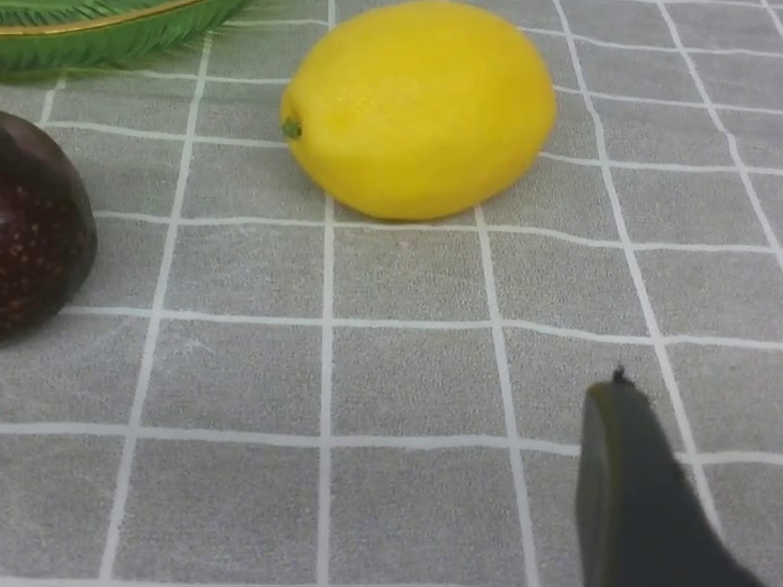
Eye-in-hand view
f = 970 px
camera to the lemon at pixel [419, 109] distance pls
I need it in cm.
27.2 cm
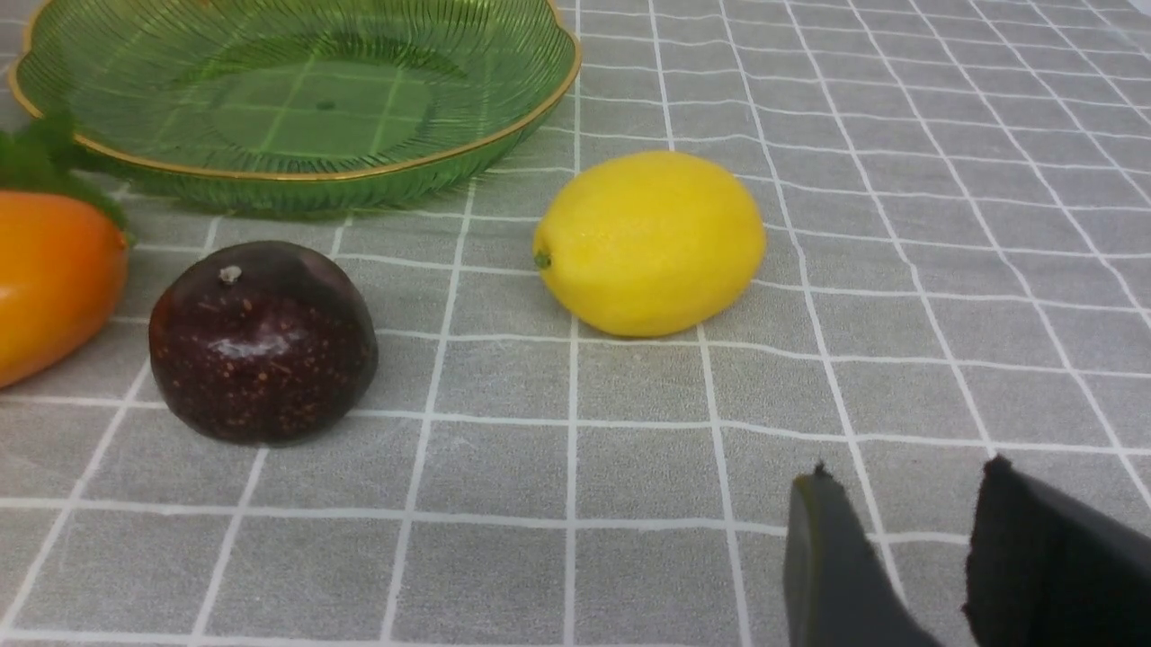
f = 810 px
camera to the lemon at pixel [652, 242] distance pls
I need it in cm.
27.1 cm
